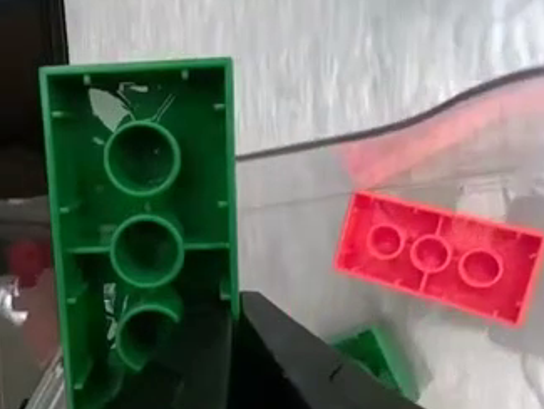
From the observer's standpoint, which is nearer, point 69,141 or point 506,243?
point 69,141

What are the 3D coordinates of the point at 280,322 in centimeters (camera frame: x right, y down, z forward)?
(0.1, 1.9, 8.9)

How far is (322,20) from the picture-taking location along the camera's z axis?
0.250m

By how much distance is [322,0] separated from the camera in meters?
0.251

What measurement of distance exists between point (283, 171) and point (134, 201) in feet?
0.515

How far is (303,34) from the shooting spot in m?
0.254

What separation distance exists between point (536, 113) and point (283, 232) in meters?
0.109

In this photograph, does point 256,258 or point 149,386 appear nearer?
point 149,386

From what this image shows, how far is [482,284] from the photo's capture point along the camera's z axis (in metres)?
0.201

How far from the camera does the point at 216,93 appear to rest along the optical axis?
0.104 meters

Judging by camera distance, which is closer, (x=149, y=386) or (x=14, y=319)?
(x=149, y=386)

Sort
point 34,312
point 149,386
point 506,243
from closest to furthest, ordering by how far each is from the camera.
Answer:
point 149,386, point 506,243, point 34,312

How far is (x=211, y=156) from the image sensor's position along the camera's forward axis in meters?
0.105

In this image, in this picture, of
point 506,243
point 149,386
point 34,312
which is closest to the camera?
point 149,386

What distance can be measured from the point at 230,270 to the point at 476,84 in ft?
0.533

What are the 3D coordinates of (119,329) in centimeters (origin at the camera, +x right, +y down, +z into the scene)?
(-2.8, 2.3, 9.7)

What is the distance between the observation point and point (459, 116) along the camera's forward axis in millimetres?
228

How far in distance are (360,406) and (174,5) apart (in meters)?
0.260

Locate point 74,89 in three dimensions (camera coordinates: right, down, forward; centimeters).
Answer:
(-3.8, -2.2, 10.1)

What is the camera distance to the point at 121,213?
0.104 meters

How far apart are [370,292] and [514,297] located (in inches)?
2.26

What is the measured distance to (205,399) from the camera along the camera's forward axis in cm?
6.2

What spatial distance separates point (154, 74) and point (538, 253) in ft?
0.490
